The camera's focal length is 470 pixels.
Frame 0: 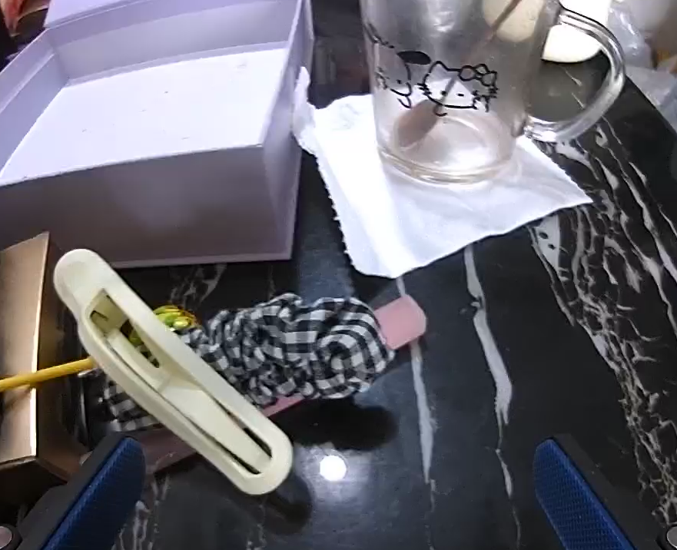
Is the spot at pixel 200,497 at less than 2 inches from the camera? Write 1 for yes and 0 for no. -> 0
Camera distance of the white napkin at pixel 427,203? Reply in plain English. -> 8.4 inches from the camera.
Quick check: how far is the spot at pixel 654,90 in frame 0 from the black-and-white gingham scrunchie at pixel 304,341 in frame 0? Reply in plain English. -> About 71.7 inches, straight-line.
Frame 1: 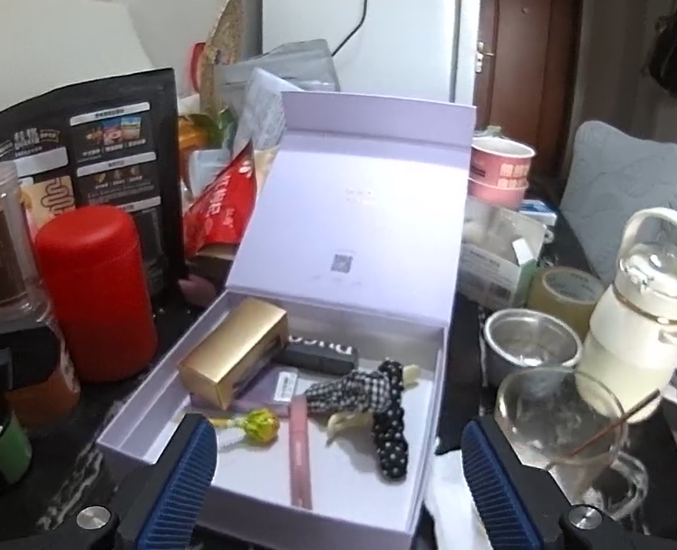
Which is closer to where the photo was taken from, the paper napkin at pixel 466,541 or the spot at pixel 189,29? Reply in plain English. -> I'd say the paper napkin at pixel 466,541.
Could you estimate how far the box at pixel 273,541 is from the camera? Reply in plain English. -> It's about 10.9 inches away.
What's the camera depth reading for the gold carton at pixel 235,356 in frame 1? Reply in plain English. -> Its depth is about 14.8 inches.
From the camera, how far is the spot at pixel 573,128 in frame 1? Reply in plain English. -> About 133.8 inches from the camera.
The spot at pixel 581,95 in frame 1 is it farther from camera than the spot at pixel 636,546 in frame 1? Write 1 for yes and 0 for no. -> 1
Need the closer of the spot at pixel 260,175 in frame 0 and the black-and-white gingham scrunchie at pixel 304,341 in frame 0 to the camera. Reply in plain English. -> It's the black-and-white gingham scrunchie at pixel 304,341 in frame 0.
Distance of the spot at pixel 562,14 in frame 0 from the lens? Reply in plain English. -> Depth: 6.2 inches.
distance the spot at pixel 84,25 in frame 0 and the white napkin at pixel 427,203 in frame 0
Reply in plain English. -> It comes to 12.3 inches.
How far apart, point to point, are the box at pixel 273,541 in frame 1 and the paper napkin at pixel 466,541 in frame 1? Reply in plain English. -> That's roughly 5.3 inches.
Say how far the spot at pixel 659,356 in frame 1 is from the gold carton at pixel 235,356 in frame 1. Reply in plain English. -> Approximately 14.1 inches.
